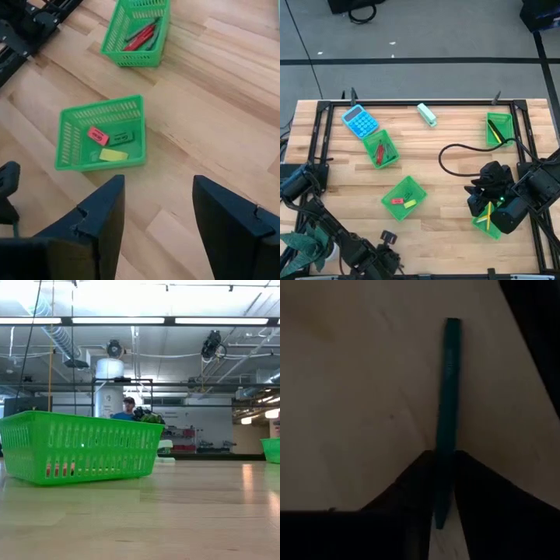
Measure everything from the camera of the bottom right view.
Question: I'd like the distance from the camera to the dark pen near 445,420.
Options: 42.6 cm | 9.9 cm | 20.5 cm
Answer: 9.9 cm

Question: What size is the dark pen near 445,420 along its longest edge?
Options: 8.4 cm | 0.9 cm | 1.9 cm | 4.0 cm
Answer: 8.4 cm

